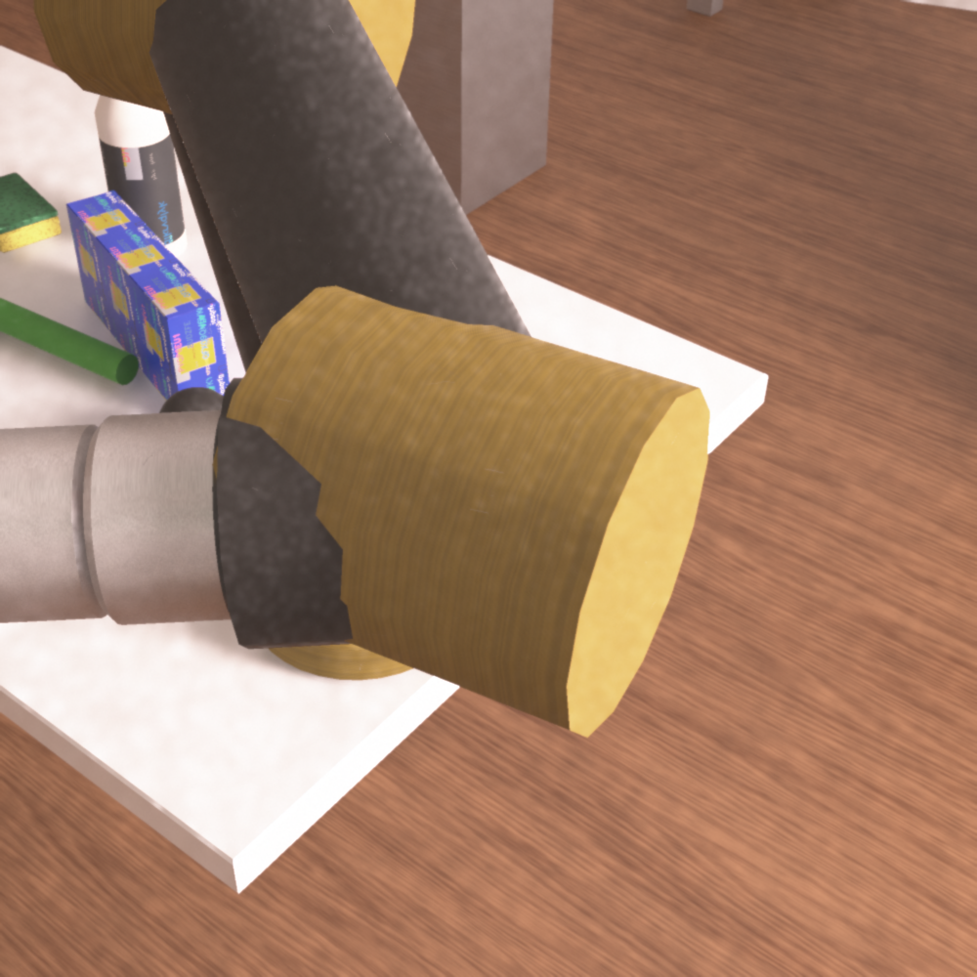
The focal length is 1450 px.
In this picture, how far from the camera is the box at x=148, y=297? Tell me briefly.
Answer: 1.04m or so.
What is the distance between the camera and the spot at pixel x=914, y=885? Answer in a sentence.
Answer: The spot at pixel x=914, y=885 sits about 1.67m away.
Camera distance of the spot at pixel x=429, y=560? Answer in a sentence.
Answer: I'd estimate 0.40m.
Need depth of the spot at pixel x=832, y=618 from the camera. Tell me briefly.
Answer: Approximately 1.99m.
